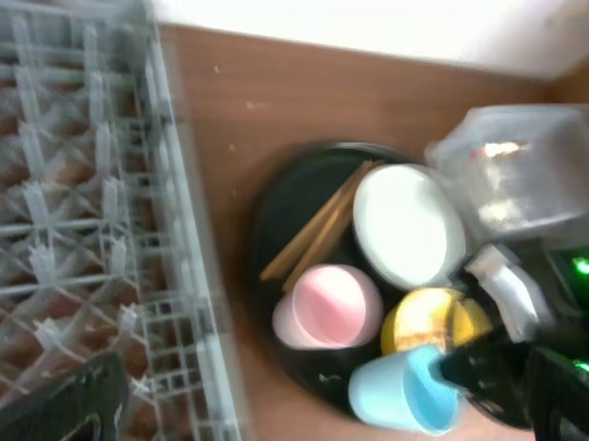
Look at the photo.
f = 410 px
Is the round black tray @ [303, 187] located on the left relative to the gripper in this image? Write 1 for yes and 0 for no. 1
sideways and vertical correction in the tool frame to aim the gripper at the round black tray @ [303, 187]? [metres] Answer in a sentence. The sideways and vertical offset from the gripper's axis to the round black tray @ [303, 187] is 0.03 m left and 0.11 m down.
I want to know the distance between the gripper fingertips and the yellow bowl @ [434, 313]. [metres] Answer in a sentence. The straight-line distance between the gripper tips and the yellow bowl @ [434, 313] is 0.45 m.
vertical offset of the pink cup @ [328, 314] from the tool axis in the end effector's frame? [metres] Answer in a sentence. The gripper's vertical error to the pink cup @ [328, 314], expressed in its own frame, is 0.18 m down.
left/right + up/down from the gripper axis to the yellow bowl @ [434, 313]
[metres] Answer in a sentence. In the gripper frame, pointing the fingers straight at the yellow bowl @ [434, 313] calls for a shift of 0.13 m right and 0.25 m down.
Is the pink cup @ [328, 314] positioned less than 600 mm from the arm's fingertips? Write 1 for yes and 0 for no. 1
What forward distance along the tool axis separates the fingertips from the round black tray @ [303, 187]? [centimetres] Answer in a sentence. The approach-axis offset between the TCP and the round black tray @ [303, 187] is 42 cm.
